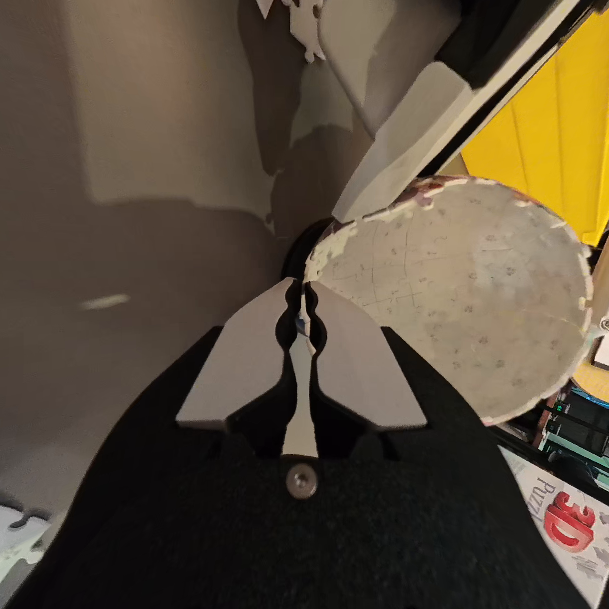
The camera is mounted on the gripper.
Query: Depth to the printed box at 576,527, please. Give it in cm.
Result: around 27.0 cm
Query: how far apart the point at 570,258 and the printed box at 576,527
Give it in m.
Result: around 0.352 m
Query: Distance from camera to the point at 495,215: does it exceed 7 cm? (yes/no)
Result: yes
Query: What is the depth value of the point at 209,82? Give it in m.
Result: around 0.117 m
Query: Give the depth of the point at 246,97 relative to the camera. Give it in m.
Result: around 0.127 m
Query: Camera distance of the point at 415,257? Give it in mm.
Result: around 138 mm
